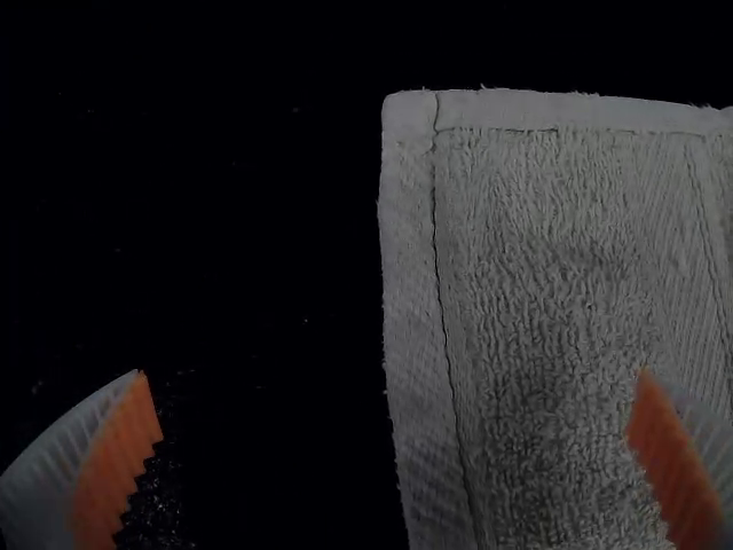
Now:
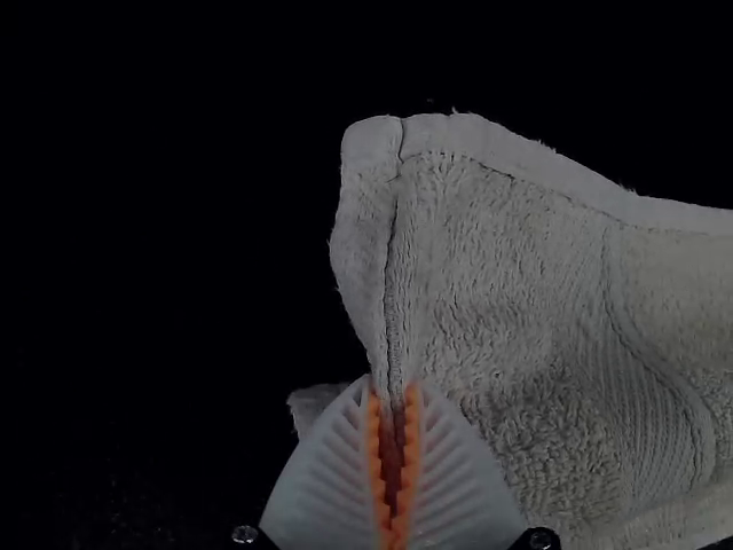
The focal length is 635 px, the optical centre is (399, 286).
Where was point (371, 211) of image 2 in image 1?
moved
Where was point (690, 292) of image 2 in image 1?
out of view
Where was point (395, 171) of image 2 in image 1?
moved
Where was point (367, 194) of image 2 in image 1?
moved
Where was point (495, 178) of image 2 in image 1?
moved
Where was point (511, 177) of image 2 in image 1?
moved
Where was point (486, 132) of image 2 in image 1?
moved
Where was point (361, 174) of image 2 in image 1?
moved
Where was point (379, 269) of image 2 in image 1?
moved
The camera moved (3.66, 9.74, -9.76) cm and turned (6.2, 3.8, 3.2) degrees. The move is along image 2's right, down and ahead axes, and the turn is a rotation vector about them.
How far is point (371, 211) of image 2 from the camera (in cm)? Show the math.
Same point in image 1: it moved, so can't triangulate
Estimated depth ~ 15.3 cm
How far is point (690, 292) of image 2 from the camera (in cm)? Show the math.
Same point in image 1: out of view, so can't triangulate
Estimated depth ~ 16.9 cm
